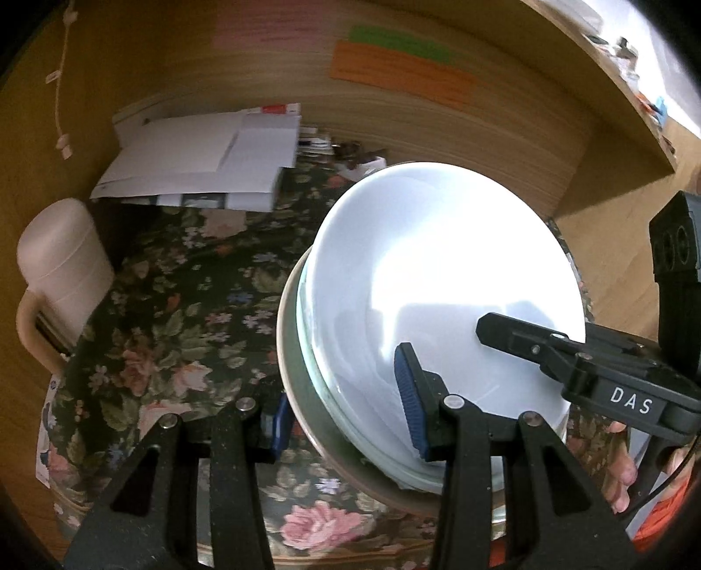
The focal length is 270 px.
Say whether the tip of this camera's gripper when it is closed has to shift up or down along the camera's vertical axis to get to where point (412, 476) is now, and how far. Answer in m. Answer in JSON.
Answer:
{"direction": "down", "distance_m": 0.030}

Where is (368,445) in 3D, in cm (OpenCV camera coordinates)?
(0.6, 5.0, 7.2)

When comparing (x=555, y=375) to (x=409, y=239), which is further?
(x=409, y=239)

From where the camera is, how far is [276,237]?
324 millimetres

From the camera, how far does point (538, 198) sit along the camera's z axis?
45.2 cm

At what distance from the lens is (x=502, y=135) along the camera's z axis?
0.359m

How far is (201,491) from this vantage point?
13.1 centimetres

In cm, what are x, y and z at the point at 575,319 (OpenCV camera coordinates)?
(12.6, 2.1, 11.1)

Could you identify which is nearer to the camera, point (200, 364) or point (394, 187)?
point (394, 187)

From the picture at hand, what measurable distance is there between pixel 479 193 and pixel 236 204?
0.604 ft

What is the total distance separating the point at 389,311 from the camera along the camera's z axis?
139 mm

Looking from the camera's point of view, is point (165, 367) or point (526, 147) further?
point (526, 147)

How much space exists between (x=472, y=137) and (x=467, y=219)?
0.330 m

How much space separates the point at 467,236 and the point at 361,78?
0.993 feet

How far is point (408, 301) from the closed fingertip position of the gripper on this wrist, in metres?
0.043

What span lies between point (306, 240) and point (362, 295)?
0.752 ft

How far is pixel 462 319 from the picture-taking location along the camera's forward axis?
0.146 metres

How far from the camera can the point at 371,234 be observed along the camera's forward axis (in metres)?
0.129

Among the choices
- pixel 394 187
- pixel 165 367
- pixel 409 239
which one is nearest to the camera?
pixel 394 187

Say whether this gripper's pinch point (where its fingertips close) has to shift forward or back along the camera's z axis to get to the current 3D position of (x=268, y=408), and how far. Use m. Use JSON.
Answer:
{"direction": "back", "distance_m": 0.056}

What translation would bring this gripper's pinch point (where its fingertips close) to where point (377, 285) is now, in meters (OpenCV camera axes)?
(0.014, -0.033, 0.009)

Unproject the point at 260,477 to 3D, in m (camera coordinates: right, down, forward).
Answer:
(-0.065, 0.141, 0.149)

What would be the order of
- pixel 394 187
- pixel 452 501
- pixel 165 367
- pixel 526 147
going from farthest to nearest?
pixel 526 147 > pixel 165 367 > pixel 394 187 > pixel 452 501

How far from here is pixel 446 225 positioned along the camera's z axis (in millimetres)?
148

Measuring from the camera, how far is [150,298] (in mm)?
229

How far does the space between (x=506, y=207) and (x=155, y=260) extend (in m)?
0.341

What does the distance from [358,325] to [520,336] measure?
0.270ft
